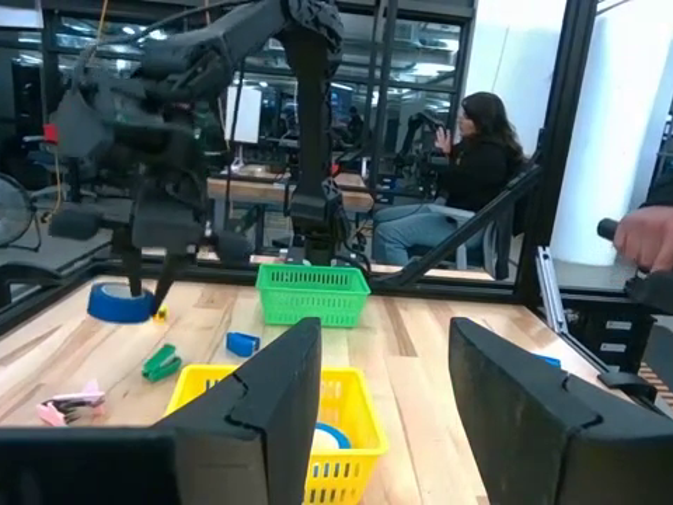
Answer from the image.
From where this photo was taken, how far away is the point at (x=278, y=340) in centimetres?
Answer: 9.2
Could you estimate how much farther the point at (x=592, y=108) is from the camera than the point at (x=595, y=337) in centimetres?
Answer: 269.1
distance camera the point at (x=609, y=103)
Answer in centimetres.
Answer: 344.4
